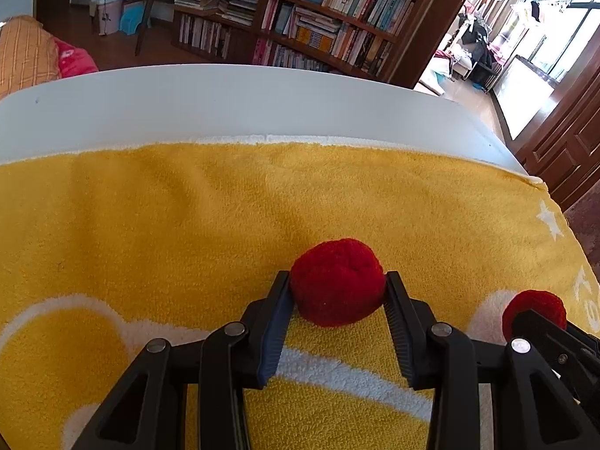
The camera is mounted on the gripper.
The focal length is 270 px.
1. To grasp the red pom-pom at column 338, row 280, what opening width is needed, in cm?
3.7 cm
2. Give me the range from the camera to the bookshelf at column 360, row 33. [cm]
Roughly 114.2 cm from the viewpoint.
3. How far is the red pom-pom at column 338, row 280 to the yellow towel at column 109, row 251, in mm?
Looks like 115 mm.
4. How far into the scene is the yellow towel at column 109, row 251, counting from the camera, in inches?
Maybe 3.9 in.
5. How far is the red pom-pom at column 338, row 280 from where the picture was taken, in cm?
The camera is 9.7 cm from the red pom-pom at column 338, row 280.
